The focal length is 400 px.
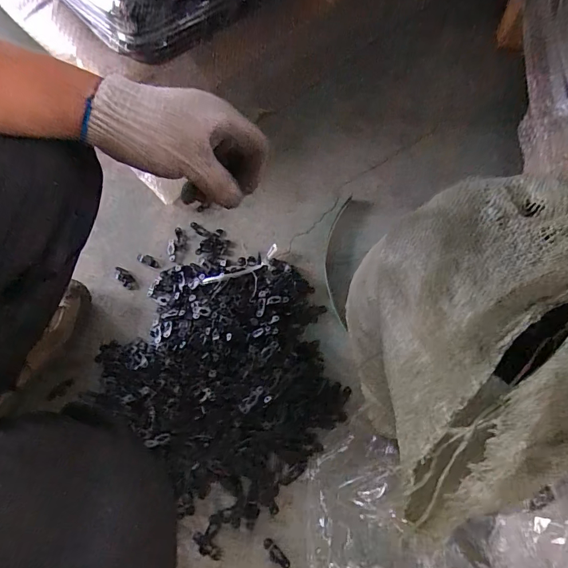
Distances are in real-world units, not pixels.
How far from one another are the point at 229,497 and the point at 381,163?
635 mm

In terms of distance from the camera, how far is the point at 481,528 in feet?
1.457

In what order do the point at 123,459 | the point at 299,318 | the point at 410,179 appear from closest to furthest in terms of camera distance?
the point at 123,459, the point at 299,318, the point at 410,179

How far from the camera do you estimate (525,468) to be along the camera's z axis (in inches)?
11.61

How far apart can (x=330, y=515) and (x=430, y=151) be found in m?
0.648

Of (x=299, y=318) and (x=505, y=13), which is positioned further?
(x=505, y=13)

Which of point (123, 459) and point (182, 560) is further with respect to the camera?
point (182, 560)

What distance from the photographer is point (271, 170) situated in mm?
779

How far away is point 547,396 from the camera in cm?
28.8

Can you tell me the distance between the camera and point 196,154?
319 millimetres

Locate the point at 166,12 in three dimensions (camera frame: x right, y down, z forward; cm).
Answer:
(-19.8, -45.8, 67.0)

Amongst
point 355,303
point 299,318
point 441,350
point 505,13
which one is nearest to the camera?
point 441,350

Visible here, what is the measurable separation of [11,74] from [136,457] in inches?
11.76

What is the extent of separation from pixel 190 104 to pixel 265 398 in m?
0.410

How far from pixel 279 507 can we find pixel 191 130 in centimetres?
49.5

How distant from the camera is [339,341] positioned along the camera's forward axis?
25.57 inches

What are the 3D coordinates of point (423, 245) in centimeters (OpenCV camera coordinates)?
(13.0, -3.5, 36.8)

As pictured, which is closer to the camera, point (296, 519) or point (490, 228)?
point (490, 228)

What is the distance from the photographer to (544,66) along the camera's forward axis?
67.7cm

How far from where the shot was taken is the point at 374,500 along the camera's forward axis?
0.522 metres

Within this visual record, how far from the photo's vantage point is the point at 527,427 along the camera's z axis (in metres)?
0.287

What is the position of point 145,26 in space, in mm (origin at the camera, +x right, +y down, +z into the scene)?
(-240, -447, 691)

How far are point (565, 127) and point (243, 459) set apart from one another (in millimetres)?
692
